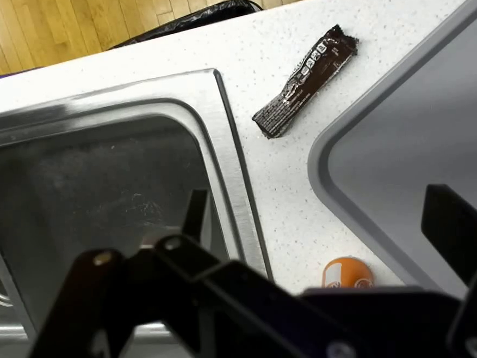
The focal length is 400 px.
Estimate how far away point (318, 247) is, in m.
0.457
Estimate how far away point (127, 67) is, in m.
0.444
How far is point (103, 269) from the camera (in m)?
0.101
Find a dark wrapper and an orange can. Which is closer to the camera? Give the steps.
Dark wrapper: at (334, 49), depth ≈ 36.5 cm
Orange can: at (346, 271), depth ≈ 42.5 cm
Compare the depths: 36.5 < 42.5
Closer: dark wrapper
